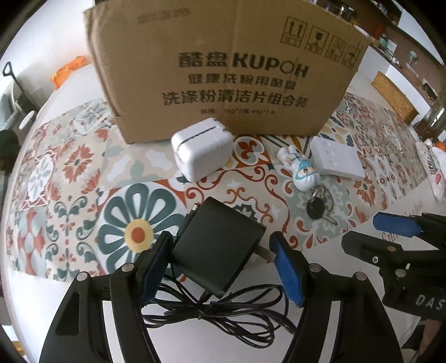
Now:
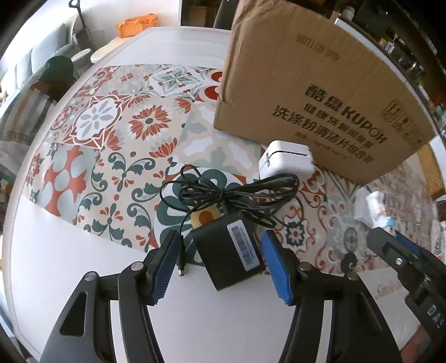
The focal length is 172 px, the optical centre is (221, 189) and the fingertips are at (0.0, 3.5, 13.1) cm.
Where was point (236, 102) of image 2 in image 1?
[128, 111]
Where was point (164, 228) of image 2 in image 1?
[107, 257]
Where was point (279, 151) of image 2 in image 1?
[183, 142]
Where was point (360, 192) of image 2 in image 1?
[315, 142]
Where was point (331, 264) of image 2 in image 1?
[307, 236]
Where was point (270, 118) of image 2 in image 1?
[166, 109]
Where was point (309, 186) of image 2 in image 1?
[245, 160]
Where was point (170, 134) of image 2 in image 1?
[94, 167]
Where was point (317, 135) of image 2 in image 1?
[223, 102]
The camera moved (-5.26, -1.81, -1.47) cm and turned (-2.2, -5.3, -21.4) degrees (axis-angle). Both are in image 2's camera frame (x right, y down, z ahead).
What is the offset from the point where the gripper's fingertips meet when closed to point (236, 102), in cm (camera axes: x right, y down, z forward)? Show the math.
In image 1: (128, 111)
Lens distortion: too large to triangulate
Depth by eye: about 13.8 cm
Right of the camera: about 1.4 cm
Down from the camera: about -7.7 cm
Offset = (right, down, depth) - fingertips = (1.4, -7.7, 13.8) - (0.0, 3.5, 13.1) = (1.4, -11.2, 0.7) cm
Between the fingers? no
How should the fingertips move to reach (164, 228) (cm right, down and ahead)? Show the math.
In image 1: (107, 257)
Lens distortion: too large to triangulate
Depth by eye: about 14.4 cm
Right of the camera: about -5.0 cm
Down from the camera: about 3.4 cm
Offset = (right, down, depth) - fingertips = (-5.0, 3.4, 14.4) - (0.0, 3.5, 13.1) = (-5.0, -0.1, 1.3) cm
Between the fingers? maybe
